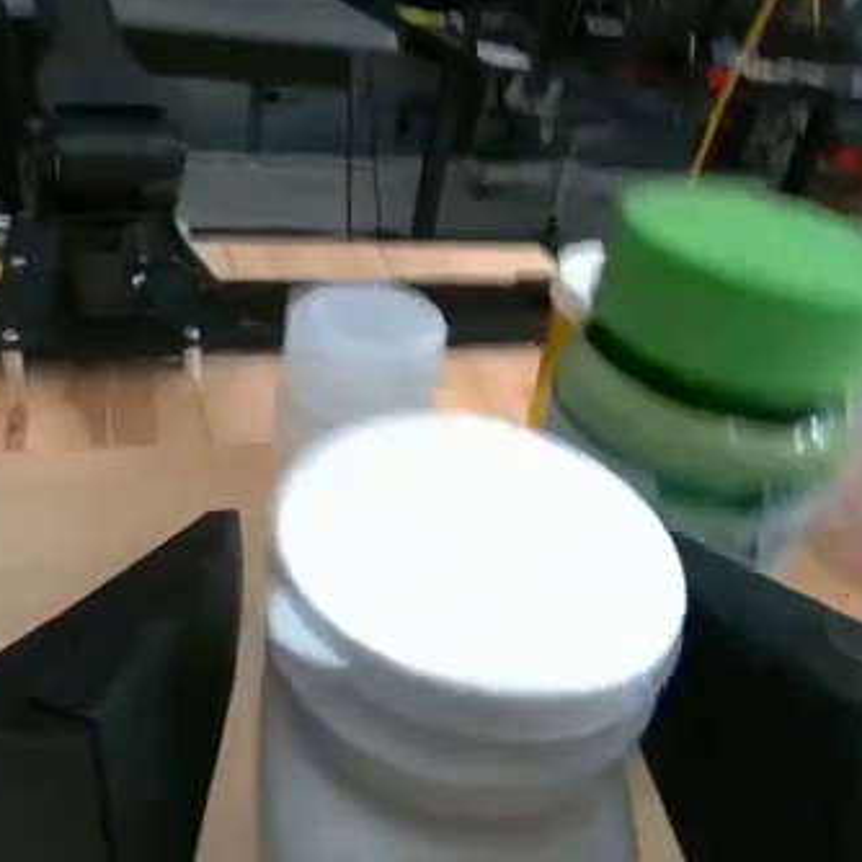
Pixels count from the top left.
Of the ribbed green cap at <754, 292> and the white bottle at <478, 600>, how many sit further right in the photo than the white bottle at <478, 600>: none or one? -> one
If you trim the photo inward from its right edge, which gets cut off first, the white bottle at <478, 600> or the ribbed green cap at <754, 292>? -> the ribbed green cap
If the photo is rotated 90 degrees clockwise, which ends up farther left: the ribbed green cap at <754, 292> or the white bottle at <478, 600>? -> the white bottle
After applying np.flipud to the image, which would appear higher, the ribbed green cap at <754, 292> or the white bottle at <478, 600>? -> the white bottle
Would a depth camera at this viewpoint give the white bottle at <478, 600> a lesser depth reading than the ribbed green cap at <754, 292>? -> yes
